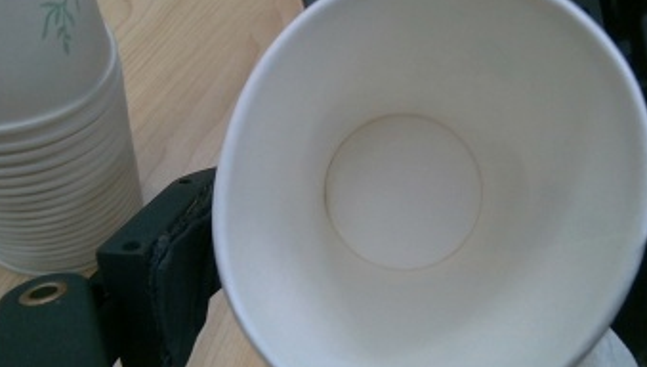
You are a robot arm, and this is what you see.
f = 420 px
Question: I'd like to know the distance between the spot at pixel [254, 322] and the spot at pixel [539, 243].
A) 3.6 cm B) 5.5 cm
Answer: B

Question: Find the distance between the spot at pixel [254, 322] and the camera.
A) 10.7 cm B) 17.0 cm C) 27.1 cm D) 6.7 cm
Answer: D

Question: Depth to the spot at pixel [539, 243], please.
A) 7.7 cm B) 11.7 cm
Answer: A

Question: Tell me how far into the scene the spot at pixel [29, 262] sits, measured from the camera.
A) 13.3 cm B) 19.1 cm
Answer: B

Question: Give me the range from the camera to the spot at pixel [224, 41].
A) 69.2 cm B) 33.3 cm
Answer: B

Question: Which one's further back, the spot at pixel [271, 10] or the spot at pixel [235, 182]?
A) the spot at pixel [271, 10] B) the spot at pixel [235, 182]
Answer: A

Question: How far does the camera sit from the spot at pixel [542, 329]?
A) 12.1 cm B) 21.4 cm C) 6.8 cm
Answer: C

